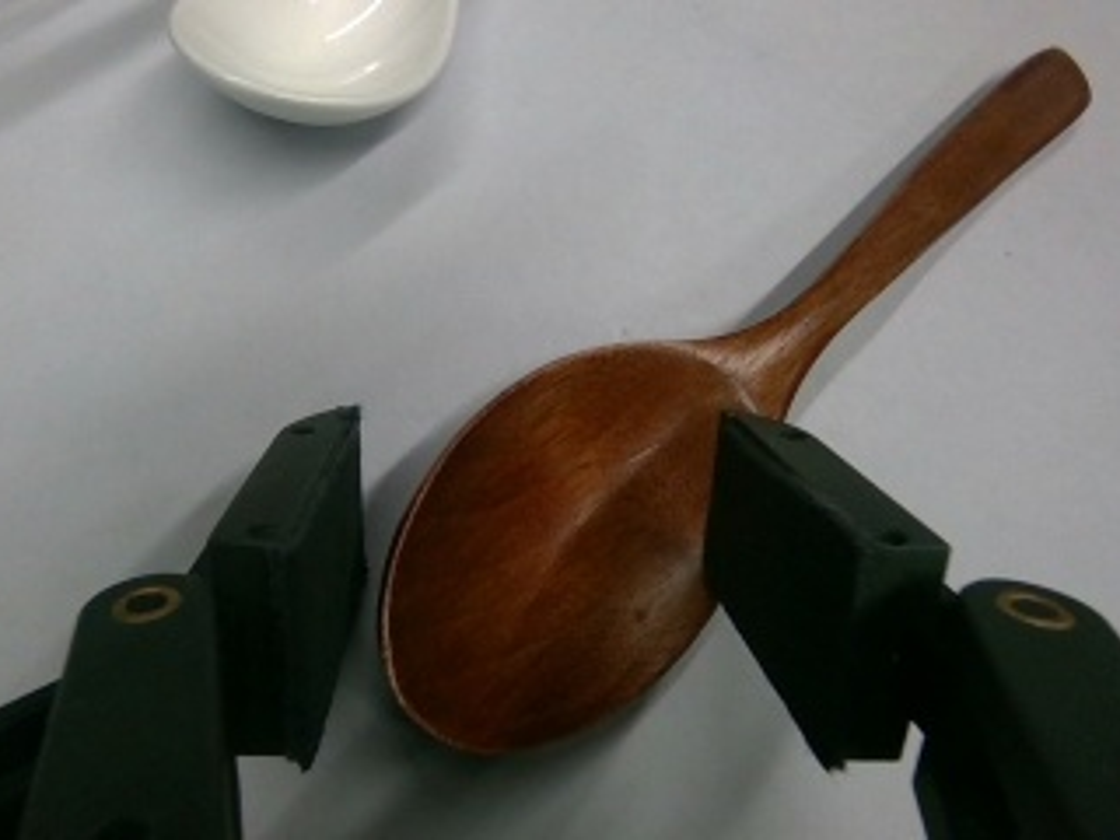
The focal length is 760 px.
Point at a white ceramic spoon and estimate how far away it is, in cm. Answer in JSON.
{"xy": [320, 61], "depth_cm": 13.1}
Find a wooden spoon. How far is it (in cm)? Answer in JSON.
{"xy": [547, 603], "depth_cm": 9.3}
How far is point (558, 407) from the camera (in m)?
0.102
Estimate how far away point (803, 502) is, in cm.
7.4
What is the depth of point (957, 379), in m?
0.134
